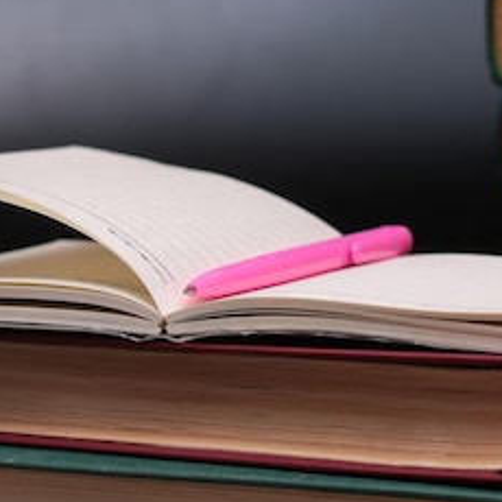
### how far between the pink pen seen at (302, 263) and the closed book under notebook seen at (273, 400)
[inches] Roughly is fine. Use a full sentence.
A string stretched from the pink pen seen at (302, 263) to the closed book under notebook seen at (273, 400) would measure 2 inches.

